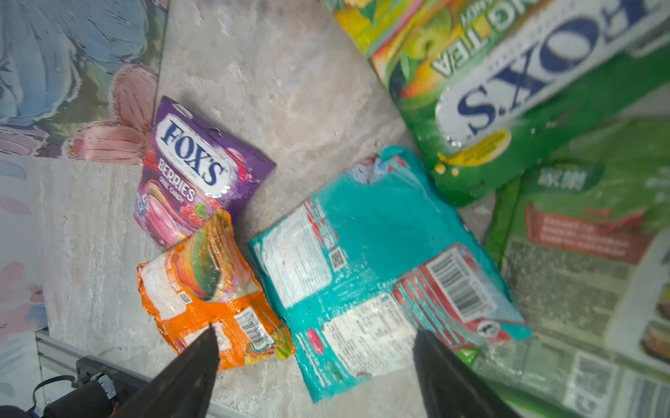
is the robot's gripper to the right of the orange packet located at (201, 288)?
Yes
Seen in this image, does the purple packet located at (203, 171) lie right or left of the gripper?
Left
Relative to the teal packet located at (373, 263), is the gripper on the left side?
Yes
is the teal packet located at (373, 263) down or up from the purple packet located at (203, 171) in the photo? one word answer
Down
